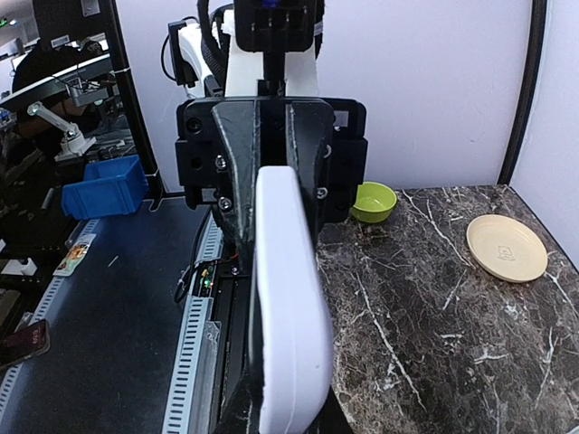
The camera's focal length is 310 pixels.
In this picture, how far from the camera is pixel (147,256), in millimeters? About 628 mm
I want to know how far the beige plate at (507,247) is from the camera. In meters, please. About 0.548 m
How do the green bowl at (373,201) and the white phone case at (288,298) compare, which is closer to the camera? The white phone case
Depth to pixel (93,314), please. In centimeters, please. About 50.9 cm
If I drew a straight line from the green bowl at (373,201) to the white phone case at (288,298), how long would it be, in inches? About 25.8 in
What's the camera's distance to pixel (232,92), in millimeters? About 160 mm
